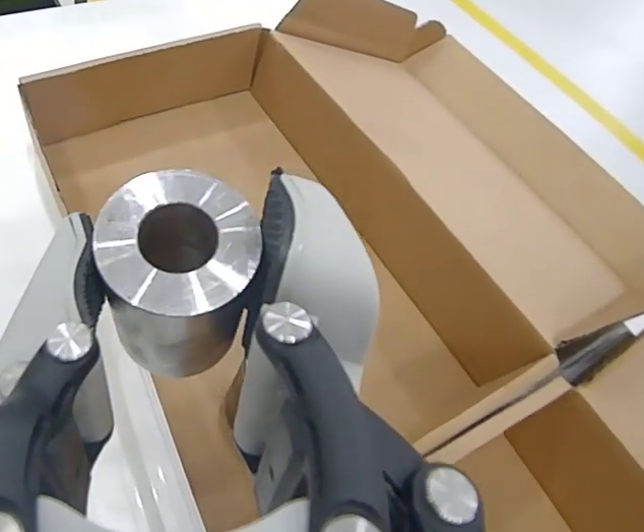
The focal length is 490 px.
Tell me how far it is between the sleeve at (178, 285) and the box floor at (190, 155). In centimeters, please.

around 30.0 centimeters

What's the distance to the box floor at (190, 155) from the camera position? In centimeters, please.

around 37.9 centimeters

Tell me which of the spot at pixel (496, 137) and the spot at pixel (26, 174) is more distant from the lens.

the spot at pixel (496, 137)

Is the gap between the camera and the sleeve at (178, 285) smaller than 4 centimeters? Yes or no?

no

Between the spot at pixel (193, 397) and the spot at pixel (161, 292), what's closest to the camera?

the spot at pixel (161, 292)

